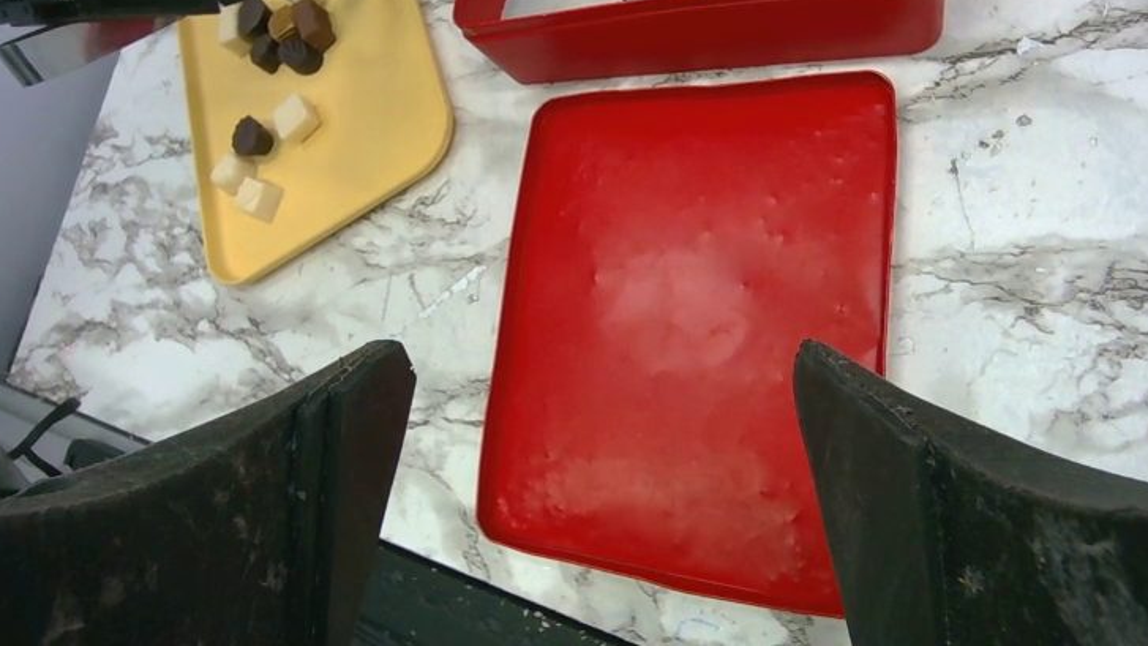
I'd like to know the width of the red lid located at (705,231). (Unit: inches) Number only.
7.9

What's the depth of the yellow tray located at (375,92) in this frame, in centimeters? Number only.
47.5

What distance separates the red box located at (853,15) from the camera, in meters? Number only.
0.308

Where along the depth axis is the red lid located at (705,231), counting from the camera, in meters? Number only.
0.354

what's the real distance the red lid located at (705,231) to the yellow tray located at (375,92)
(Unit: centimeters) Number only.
26.7

